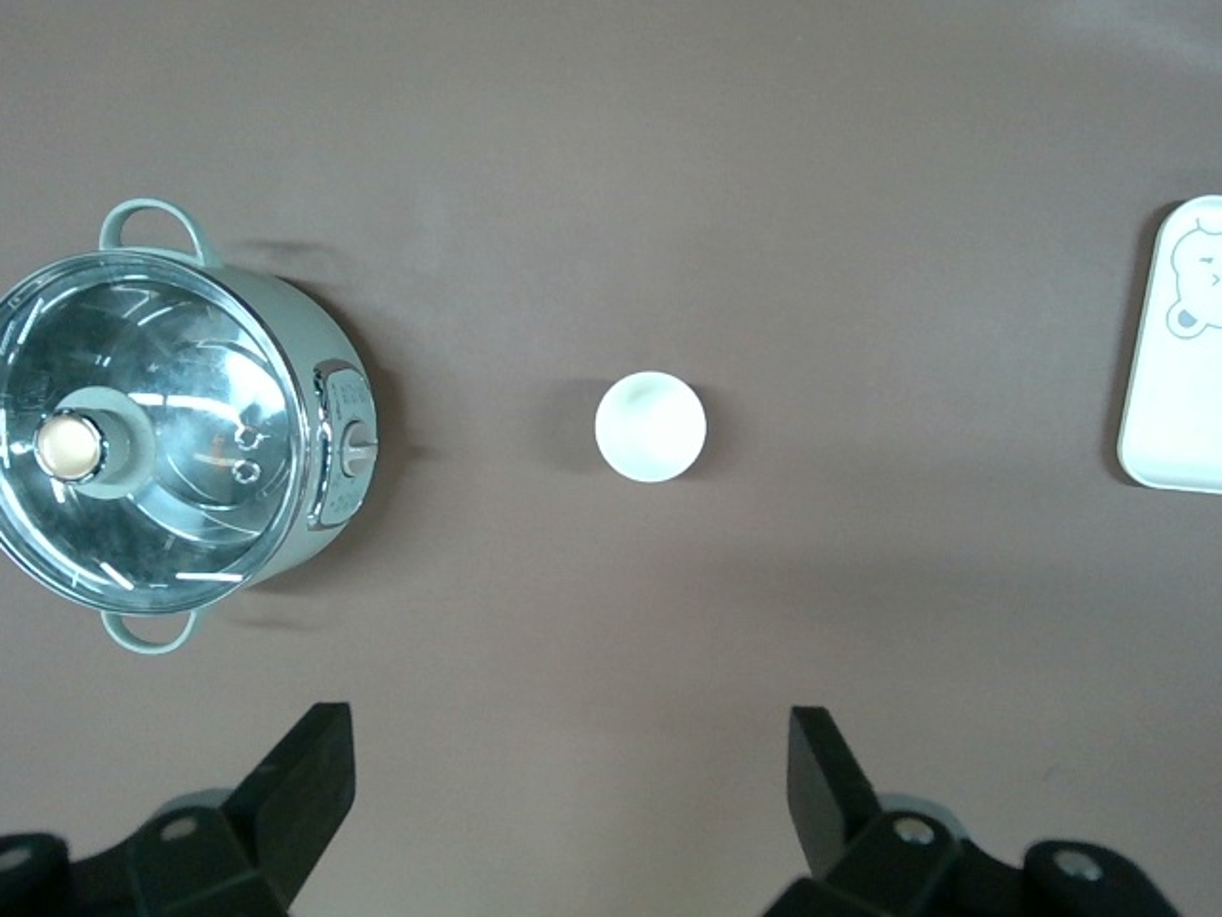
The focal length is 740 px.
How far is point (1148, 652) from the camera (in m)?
0.602
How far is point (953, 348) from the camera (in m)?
0.580
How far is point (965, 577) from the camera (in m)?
0.602
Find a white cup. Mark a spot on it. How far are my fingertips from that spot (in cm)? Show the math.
Where the fingertips would meet: pixel (570, 746), depth ~ 16.4 cm
White cup: pixel (652, 425), depth ~ 53.8 cm
Forward = object depth - fingertip depth = 53.8 - 16.4 = 37.4 cm
Right of the fingertips ~ 3.6 cm
Down from the fingertips ~ -9.2 cm
Distance = sqrt(forward**2 + right**2 + down**2) = sqrt(37.4**2 + 3.6**2 + (-9.2)**2) = 38.7 cm
